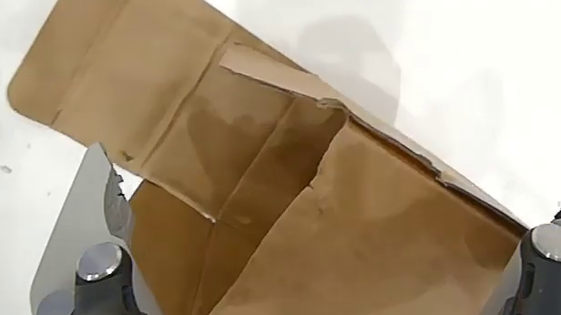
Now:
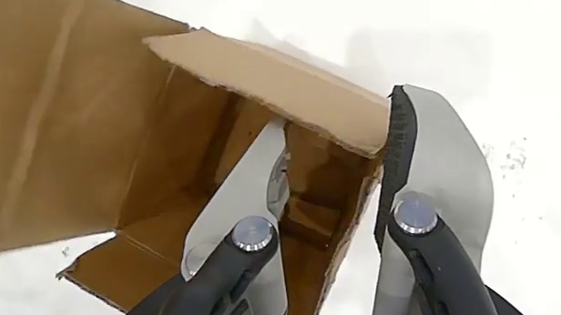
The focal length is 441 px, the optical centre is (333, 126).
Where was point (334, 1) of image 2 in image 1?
[430, 49]
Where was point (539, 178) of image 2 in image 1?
out of view
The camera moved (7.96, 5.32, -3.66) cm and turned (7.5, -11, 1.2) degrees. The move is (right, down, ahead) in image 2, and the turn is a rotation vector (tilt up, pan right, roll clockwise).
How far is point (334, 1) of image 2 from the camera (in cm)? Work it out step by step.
In image 1: (430, 49)
Lens distortion: small
With the camera's turn undone = (430, 49) rotated by (-7.5, 11, -1.2) degrees = (521, 102)
Shift in x = 521 − 334 = 187 px
Pixels from centre = 521 − 333 = 188 px
Depth = (focal length × move right − pixels from centre × move ahead) / shift = (441 × 7.96 − 188 × (-3.66)) / 187 = (3510.36 − (-688.08)) / 187 = 4198.44 / 187 = 22.5 cm
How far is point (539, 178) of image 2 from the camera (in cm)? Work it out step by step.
In image 1: out of view, so can't triangulate
Depth ≈ 22.5 cm
